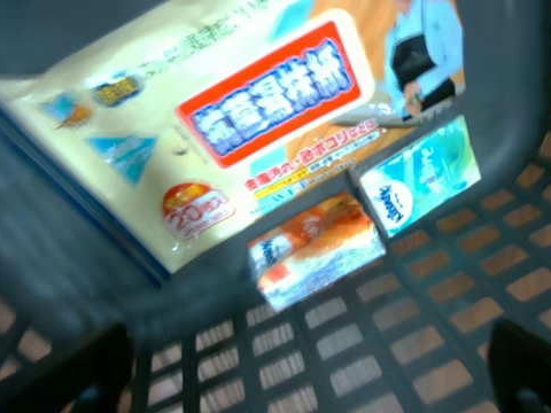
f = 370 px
distance camera the teal pack @ (x=431, y=171)
Answer:
~0.230 metres.
wondering how long the teal pack @ (x=431, y=171) is
Answer:
~0.071 metres.
